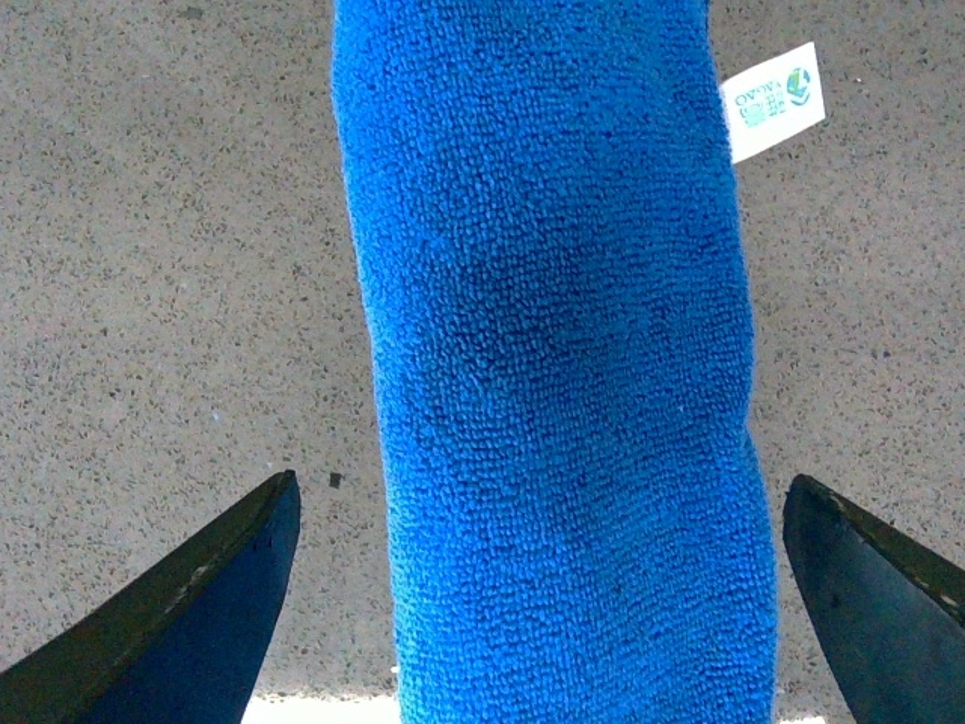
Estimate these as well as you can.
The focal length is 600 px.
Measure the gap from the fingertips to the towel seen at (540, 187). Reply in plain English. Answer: The distance from the fingertips to the towel is 2.5 inches.
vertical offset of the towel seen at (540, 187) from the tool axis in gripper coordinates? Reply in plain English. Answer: In gripper coordinates, the vertical correction needed to align with the towel seen at (540, 187) is 1.6 inches up.
